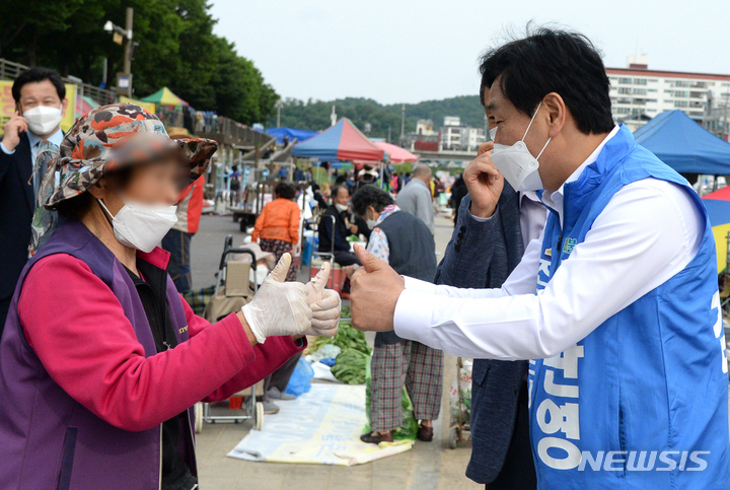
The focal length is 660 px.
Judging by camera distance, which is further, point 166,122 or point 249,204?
point 166,122

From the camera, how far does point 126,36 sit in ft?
72.3

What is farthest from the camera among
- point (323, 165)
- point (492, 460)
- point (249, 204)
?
point (323, 165)

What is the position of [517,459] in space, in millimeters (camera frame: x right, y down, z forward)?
(561, 787, 2418)

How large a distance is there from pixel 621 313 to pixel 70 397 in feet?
4.43

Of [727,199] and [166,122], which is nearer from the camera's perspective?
[727,199]

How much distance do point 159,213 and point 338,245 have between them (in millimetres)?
8250

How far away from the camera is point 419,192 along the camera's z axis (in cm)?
927

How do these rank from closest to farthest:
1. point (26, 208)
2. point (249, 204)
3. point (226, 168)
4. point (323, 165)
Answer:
point (26, 208), point (249, 204), point (323, 165), point (226, 168)

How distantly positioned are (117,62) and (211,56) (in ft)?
36.8

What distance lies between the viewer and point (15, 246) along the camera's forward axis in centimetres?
364

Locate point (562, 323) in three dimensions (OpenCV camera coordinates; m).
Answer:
(0.47, 0.19, 1.57)

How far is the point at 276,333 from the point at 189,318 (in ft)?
2.43

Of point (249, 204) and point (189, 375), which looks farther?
point (249, 204)

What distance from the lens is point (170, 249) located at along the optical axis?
6.23 metres

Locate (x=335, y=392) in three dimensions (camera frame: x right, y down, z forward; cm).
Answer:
(-30, 148, 660)

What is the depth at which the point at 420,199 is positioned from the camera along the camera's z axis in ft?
30.1

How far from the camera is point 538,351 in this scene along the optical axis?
5.29 feet

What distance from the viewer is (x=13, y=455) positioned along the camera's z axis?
155 centimetres

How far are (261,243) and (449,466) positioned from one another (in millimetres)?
5719

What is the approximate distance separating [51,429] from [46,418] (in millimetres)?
29

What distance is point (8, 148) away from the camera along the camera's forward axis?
3.71 metres

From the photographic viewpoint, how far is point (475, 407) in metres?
2.51
